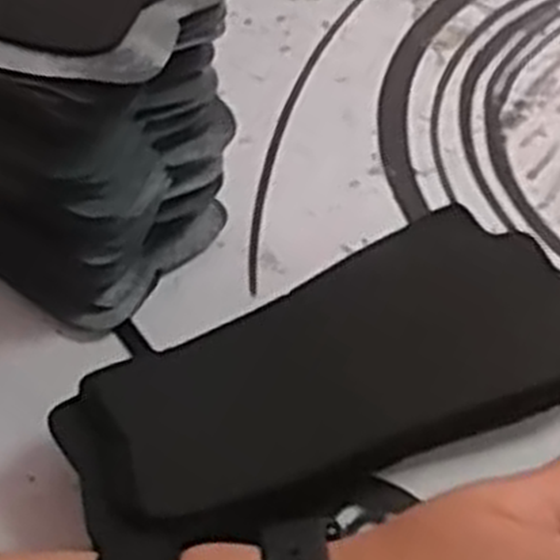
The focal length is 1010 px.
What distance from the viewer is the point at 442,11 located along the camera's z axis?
2.024 ft

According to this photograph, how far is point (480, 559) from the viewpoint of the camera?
301 millimetres

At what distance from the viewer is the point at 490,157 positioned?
20.99 inches

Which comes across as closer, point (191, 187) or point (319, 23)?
point (191, 187)

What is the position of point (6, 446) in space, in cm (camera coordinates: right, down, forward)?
(-11.6, 7.1, 42.5)

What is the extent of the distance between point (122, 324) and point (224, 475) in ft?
0.374

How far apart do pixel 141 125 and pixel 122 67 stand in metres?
0.050

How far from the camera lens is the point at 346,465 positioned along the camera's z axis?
15.12 inches

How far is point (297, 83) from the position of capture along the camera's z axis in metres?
0.574

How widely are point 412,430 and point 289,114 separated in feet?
0.751

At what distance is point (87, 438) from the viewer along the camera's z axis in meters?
0.379

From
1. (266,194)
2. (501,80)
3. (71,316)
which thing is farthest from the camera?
(501,80)

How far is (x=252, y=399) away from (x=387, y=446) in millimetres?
51

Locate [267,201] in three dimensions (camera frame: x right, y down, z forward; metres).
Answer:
(-0.006, -0.040, 0.515)

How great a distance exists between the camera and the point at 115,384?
39.7cm

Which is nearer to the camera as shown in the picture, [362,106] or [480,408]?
[480,408]

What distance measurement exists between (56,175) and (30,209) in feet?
0.084

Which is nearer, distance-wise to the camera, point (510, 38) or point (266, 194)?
point (266, 194)

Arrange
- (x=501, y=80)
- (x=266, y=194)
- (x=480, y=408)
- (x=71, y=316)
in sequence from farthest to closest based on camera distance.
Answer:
(x=501, y=80) > (x=266, y=194) > (x=71, y=316) > (x=480, y=408)

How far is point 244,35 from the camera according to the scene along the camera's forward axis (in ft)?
1.959

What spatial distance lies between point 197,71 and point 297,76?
15.6 centimetres

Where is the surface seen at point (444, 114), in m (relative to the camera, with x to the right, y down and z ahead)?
(0.087, -0.089, 0.554)

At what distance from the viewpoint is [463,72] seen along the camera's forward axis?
1.899ft
